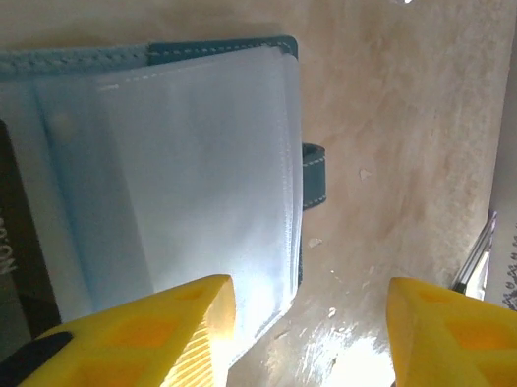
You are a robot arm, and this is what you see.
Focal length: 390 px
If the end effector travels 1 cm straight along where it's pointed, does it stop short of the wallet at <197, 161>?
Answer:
Yes
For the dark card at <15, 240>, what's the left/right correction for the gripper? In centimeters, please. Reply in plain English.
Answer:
From here, 5.6 cm left.
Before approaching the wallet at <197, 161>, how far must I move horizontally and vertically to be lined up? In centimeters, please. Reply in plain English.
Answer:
Roughly 3.1 cm left and 2.5 cm up.
